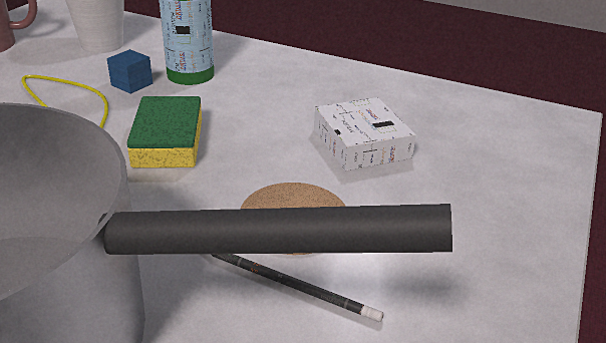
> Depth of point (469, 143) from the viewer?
60 cm.
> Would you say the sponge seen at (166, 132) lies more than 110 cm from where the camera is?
Nope.
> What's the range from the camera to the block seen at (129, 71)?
64 cm.
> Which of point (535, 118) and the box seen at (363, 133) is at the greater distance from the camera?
Point (535, 118).
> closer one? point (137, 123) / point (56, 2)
Point (137, 123).
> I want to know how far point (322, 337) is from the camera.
39 cm.
